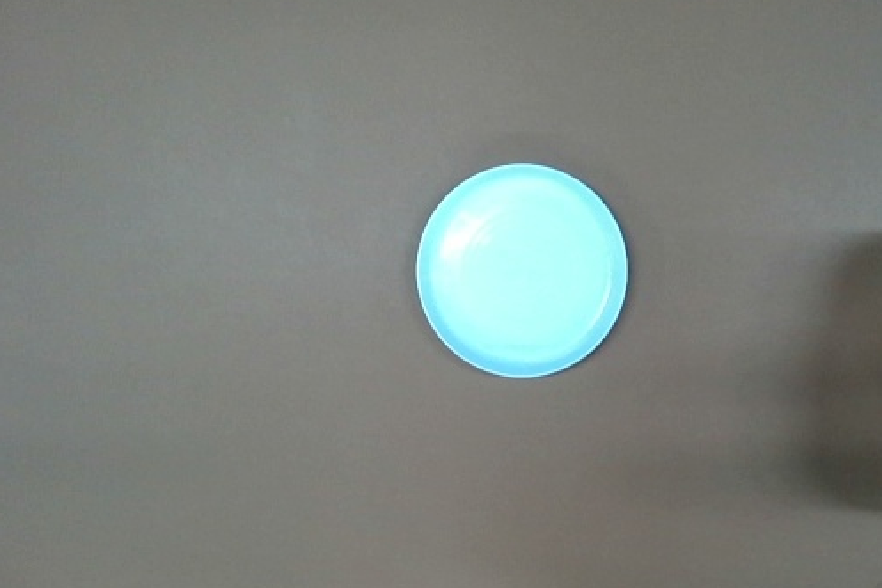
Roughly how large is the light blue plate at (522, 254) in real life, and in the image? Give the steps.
Real span ~ 18.5 cm
Edges: (522, 166), (522, 377)
Apparent span = 377 - 166 = 211 px
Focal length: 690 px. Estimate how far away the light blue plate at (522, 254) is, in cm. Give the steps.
Depth = focal length * real span / apparent span = 690 * 18.5 / 211 = 60.5 cm
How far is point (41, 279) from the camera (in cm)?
63.4
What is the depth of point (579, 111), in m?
0.60
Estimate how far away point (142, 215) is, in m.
0.62
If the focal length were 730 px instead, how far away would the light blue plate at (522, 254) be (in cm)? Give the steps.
Depth = focal length * real span / apparent span = 730 * 18.5 / 211 = 64.0 cm
